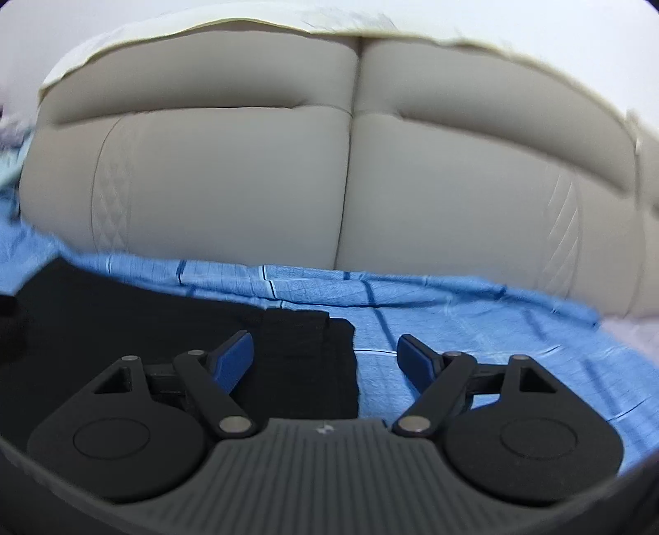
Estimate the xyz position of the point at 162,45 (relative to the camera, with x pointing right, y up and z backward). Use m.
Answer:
(-0.270, 0.354, -0.365)

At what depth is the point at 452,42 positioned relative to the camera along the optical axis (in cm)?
38.4

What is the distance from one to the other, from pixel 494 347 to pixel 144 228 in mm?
468

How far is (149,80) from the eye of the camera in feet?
1.244

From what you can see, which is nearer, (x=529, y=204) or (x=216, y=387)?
(x=216, y=387)

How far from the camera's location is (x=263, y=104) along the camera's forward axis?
0.417 metres

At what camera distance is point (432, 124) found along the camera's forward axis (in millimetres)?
418

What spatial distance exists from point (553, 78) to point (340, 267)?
0.541 metres

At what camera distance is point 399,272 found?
41.4cm

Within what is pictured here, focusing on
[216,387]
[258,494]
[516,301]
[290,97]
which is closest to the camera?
[258,494]

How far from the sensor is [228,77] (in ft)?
1.286

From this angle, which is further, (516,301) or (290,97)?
(290,97)

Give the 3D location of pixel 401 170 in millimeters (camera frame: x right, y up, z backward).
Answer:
(109, 123, -408)

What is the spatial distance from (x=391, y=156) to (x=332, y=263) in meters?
0.175

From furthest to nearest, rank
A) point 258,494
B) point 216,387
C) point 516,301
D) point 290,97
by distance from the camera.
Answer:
point 290,97 > point 516,301 > point 216,387 > point 258,494

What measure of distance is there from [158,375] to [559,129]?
627mm

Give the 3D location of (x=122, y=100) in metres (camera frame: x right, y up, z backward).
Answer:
(-0.343, 0.269, -0.387)

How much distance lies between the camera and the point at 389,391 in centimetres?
20.5

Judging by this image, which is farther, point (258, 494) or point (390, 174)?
point (390, 174)

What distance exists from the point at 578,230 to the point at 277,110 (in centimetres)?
53.3

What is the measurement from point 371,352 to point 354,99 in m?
0.380

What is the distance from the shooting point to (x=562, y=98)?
37.9 cm

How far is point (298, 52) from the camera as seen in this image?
1.302ft
